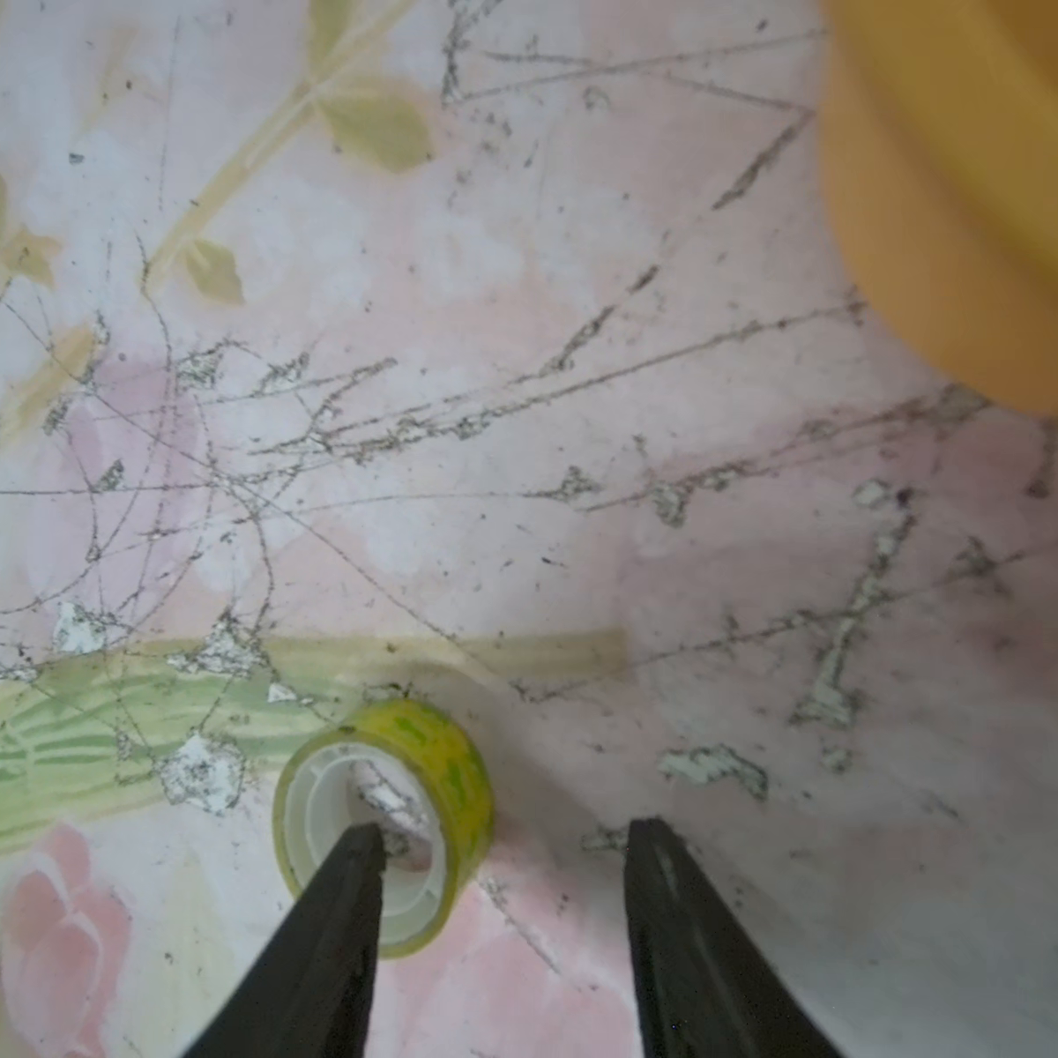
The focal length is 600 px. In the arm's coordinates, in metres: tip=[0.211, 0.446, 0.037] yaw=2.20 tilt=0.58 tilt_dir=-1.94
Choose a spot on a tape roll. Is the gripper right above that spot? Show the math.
Tape roll: at (451, 756)
Where the gripper would land: (538, 800)
Offset right in the image: about -0.016 m
Offset up in the image: about 0.009 m
Image right, in the arm's axes = (cos(yaw), sin(yaw)) = (cos(2.20), sin(2.20)) = (-0.589, 0.808)
Image up, in the arm's axes = (-sin(yaw), cos(yaw)) = (-0.808, -0.589)
Move = offset right * image right + offset up * image up = -0.016 * (-0.589, 0.808) + 0.009 * (-0.808, -0.589) = (0.002, -0.018) m
Goal = tip + move = (0.211, 0.446) + (0.002, -0.018) = (0.213, 0.428) m
Length of the move = sqrt(0.002^2 + (-0.018)^2) = 0.018 m
Lined up (within 0.02 m)? 0.018 < 0.02, so yes
